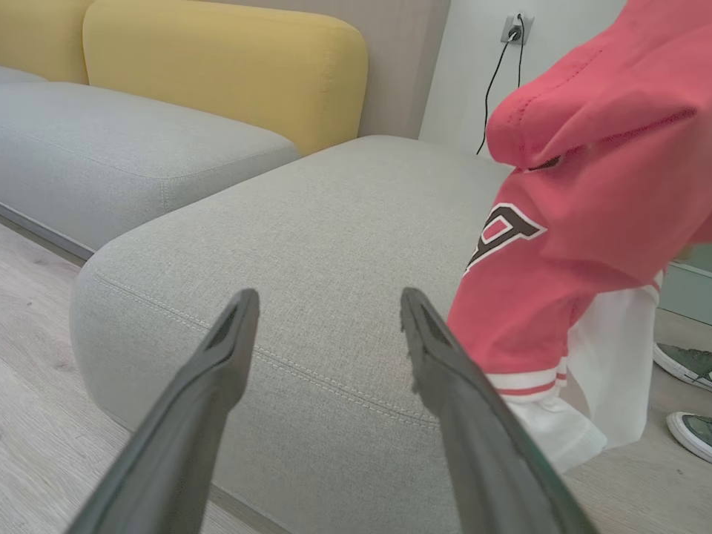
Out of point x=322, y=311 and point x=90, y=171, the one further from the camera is point x=90, y=171.
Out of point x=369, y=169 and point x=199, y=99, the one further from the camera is point x=199, y=99.
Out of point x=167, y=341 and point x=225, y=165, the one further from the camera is point x=225, y=165.
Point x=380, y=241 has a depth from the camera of 21.1 inches.
